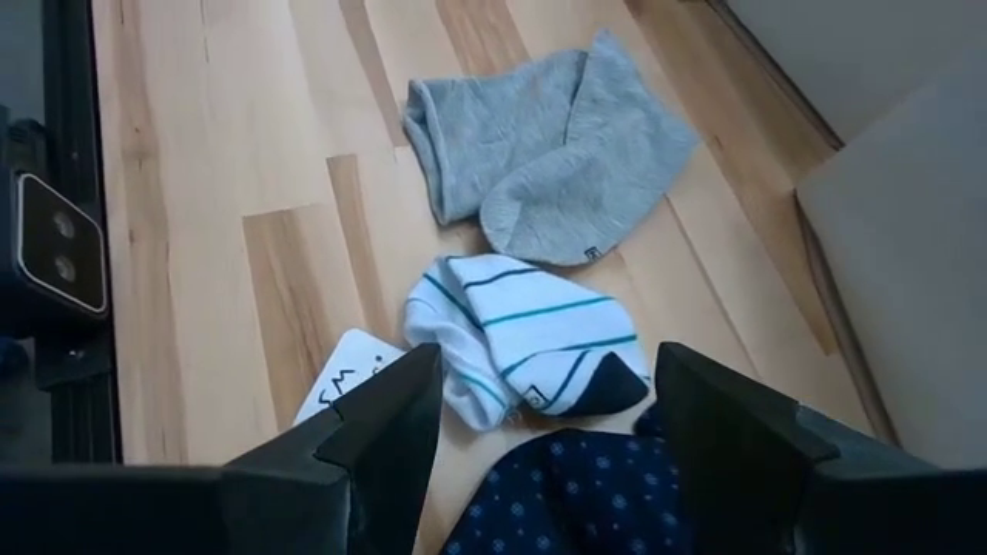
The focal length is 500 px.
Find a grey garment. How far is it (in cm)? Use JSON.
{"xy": [552, 148], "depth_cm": 27.0}
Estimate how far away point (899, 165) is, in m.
0.233
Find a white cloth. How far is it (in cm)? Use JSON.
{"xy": [526, 330], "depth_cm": 20.6}
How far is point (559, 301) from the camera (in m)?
0.219
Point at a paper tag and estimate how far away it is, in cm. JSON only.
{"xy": [361, 356], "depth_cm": 21.0}
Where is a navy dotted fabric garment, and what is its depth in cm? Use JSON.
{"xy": [577, 494], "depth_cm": 18.2}
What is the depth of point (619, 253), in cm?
26.0
